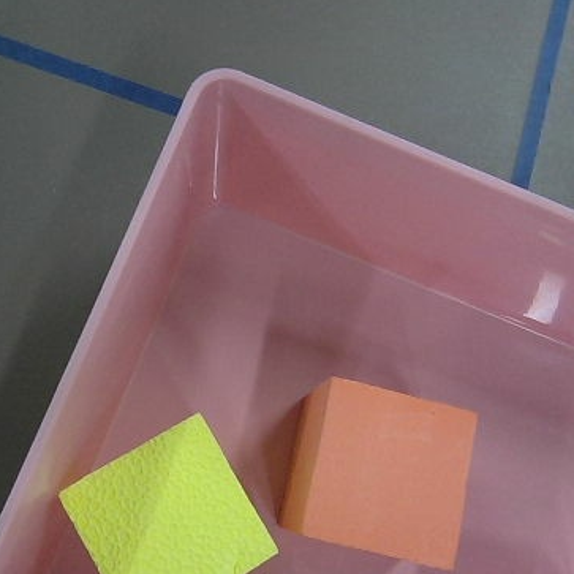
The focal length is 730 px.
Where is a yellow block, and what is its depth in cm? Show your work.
Pixel: (168, 524)
Edges: (96, 567), (241, 485)
Apparent span = √((241 - 96)² + (567 - 485)²) = 167 px
Real span ≈ 6.1 cm
Distance = focal length · real span / apparent span = 730 · 6.1 / 167 = 26.7 cm
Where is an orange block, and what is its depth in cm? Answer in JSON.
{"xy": [381, 473], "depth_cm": 28.5}
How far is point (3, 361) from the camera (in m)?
0.34
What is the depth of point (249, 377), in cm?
34.6
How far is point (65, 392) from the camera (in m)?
0.24
